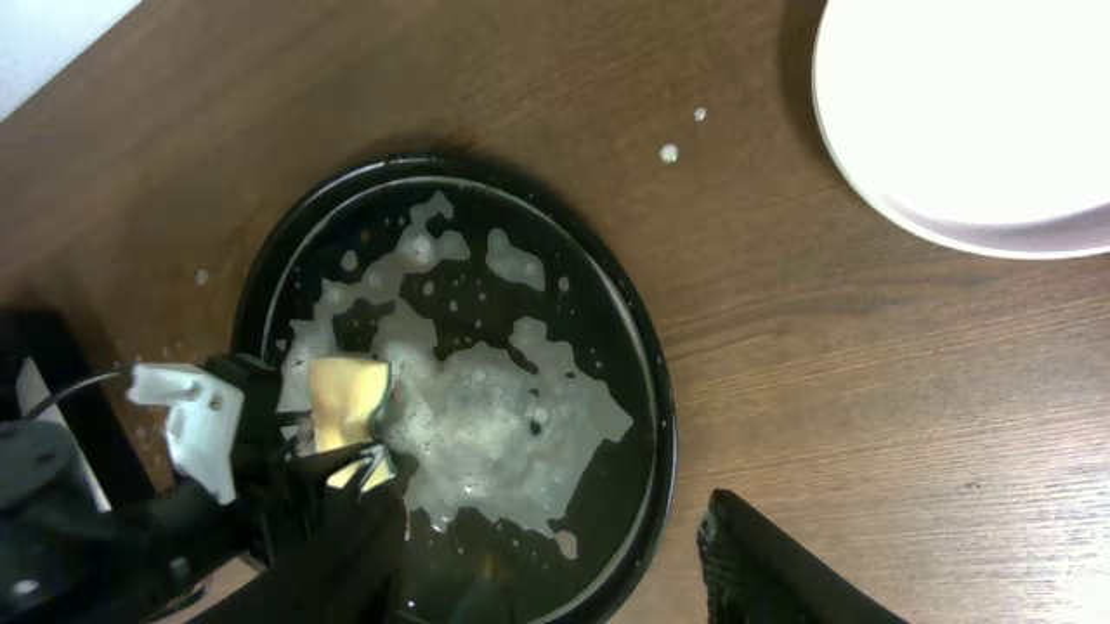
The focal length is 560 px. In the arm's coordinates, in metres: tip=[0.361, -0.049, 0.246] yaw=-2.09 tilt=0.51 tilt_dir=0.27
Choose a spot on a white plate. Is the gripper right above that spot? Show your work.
White plate: pixel (961, 85)
Where the gripper would land: (713, 338)
Error right in the picture ≈ 0.115 m
Error up in the picture ≈ 0.131 m
Picture right, in the arm's axes = (cos(yaw), sin(yaw)) = (cos(-2.09), sin(-2.09)) = (-0.496, -0.868)
Picture up, in the arm's axes = (-sin(yaw), cos(yaw)) = (0.868, -0.496)
Move = error right × picture right + error up × picture up = 0.115 × (-0.496, -0.868) + 0.131 × (0.868, -0.496) = (0.057, -0.165) m
Target = tip + move = (0.361, -0.049) + (0.057, -0.165) = (0.418, -0.214) m
Distance to move = √(0.057² + (-0.165)²) = 0.175 m
Lined up (within 0.02 m)? 0.175 ≥ 0.02, so no
